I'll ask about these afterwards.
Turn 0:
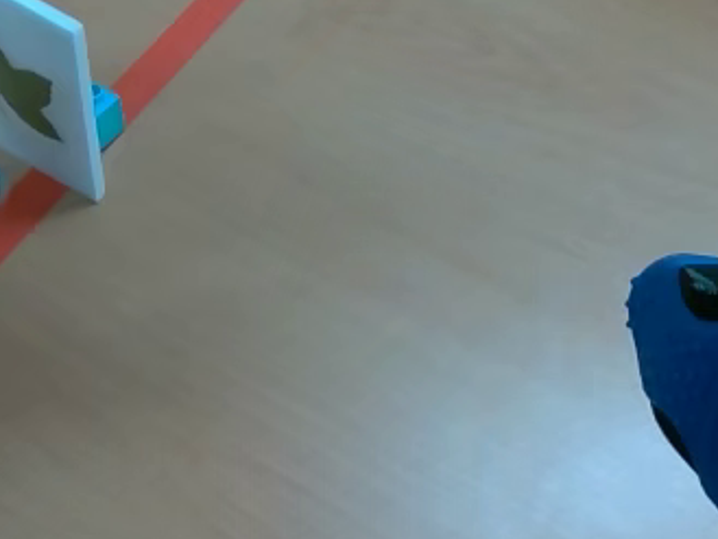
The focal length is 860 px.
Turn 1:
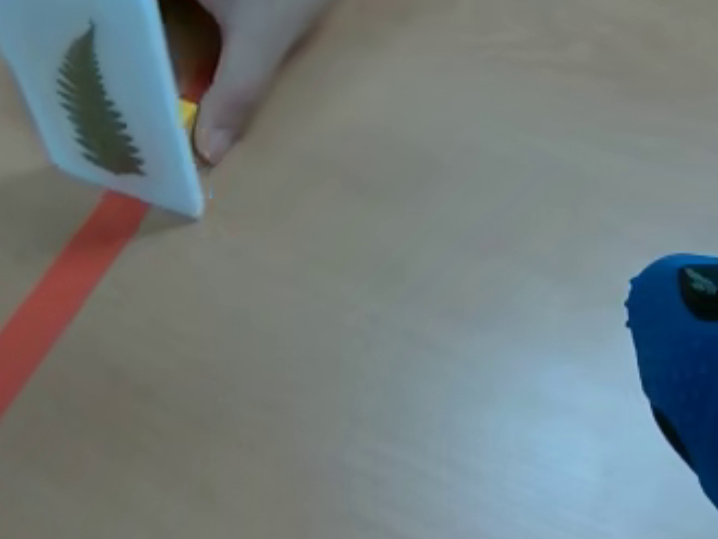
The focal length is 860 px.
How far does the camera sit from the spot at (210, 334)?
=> Roughly 31.0 cm.
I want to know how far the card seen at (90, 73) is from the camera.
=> Roughly 27.9 cm.
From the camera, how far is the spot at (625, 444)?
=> Roughly 29.2 cm.
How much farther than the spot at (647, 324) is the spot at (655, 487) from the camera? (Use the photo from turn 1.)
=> Roughly 17.6 cm.
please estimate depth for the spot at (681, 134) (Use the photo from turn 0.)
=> Roughly 38.8 cm.
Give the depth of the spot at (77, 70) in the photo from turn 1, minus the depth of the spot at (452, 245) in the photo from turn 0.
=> -6.9 cm.
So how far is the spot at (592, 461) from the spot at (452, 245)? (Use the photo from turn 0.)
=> Roughly 10.1 cm.
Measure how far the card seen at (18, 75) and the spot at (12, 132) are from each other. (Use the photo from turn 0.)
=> Roughly 4.1 cm.
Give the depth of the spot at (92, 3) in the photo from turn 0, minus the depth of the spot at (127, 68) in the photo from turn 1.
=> 13.4 cm.
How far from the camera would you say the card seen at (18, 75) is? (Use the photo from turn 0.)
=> Roughly 30.7 cm.
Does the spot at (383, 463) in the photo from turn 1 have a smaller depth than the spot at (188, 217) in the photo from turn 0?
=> Yes.
